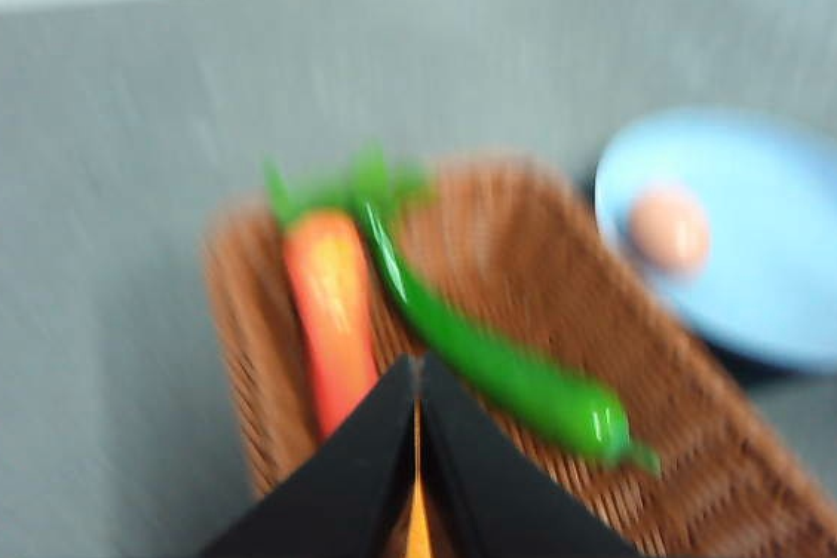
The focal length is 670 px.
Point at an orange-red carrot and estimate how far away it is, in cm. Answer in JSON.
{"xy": [325, 260], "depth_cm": 31.1}
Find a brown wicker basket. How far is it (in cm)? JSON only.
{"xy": [506, 242], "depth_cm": 39.2}
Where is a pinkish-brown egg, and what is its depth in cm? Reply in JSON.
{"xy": [668, 224], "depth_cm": 40.5}
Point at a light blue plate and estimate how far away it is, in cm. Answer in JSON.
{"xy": [784, 294], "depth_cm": 41.4}
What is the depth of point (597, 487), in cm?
30.3
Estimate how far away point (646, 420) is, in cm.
30.7
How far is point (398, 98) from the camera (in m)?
0.547
